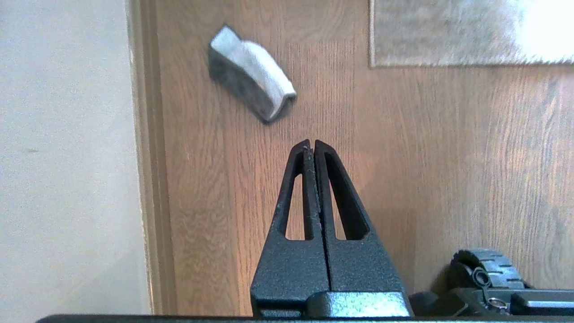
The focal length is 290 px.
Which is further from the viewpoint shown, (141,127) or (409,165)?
(409,165)

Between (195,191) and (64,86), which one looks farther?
(195,191)

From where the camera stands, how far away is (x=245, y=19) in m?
0.54

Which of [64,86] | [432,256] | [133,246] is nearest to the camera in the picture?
[64,86]

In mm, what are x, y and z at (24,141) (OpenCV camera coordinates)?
(-259, -25, 288)

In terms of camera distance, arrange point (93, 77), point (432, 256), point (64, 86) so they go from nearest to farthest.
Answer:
point (64, 86) → point (93, 77) → point (432, 256)

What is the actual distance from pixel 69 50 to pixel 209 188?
317 mm

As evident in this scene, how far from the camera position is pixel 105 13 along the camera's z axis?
1.355 feet

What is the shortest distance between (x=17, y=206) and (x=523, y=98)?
0.78 metres

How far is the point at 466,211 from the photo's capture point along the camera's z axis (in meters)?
0.58

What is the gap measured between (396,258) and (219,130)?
17.30 inches

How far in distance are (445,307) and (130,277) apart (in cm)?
48.7

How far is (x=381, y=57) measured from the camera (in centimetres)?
54.1

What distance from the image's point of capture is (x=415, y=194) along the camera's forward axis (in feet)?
1.91

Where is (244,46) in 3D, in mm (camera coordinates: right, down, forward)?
(-73, -210, 512)

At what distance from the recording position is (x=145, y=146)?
20.11 inches

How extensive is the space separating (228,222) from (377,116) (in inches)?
14.23

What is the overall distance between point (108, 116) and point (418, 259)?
61.4 centimetres

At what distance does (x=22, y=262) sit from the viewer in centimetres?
28.8

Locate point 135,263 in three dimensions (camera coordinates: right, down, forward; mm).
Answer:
(-258, 165, 499)

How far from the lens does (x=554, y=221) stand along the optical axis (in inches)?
22.69

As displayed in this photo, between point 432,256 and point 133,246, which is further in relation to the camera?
point 432,256

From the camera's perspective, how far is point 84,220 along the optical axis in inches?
14.85
